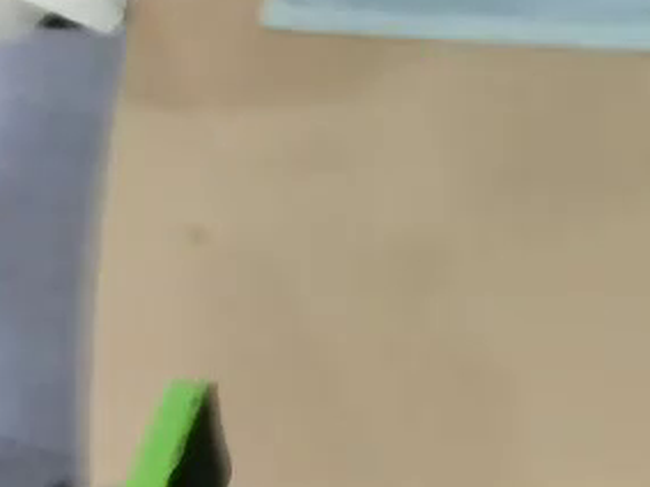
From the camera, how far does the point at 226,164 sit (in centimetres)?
66.0

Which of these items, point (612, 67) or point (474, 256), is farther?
point (474, 256)

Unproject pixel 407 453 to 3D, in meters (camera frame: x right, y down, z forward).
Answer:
(0.058, 0.156, 0.605)

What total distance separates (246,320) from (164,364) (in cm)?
9.1

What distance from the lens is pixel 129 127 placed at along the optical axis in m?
0.70

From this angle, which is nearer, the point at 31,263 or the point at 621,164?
the point at 621,164

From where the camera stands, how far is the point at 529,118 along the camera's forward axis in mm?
563

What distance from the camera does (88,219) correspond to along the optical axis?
6.029 ft

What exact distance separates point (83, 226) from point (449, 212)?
1411 millimetres

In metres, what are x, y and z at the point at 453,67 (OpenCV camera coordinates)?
(0.091, -0.126, 0.584)

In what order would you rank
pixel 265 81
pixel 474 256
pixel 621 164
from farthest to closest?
pixel 265 81 > pixel 474 256 > pixel 621 164

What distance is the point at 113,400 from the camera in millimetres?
713

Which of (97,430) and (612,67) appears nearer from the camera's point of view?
(612,67)

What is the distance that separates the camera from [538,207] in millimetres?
561

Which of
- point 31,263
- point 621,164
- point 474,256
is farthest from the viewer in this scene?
point 31,263

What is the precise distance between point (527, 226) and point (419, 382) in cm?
13.8

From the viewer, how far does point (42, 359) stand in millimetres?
1918

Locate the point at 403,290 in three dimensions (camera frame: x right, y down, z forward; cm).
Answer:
(5.6, 3.4, 60.3)

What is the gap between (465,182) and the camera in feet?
1.91

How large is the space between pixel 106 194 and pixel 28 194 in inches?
51.81

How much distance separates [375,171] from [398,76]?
71 millimetres

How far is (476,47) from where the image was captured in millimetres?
578

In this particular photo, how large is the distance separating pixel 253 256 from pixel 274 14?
19.0cm
